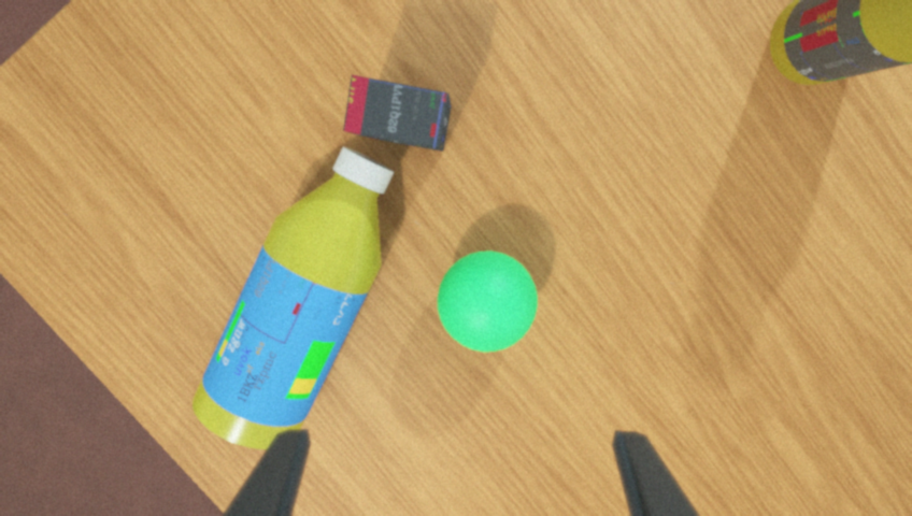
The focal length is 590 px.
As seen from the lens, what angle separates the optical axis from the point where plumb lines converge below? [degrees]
9
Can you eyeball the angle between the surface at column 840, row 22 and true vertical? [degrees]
0
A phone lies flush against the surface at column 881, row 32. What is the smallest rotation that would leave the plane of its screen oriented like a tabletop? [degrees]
90
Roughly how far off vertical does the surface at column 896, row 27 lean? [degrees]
25
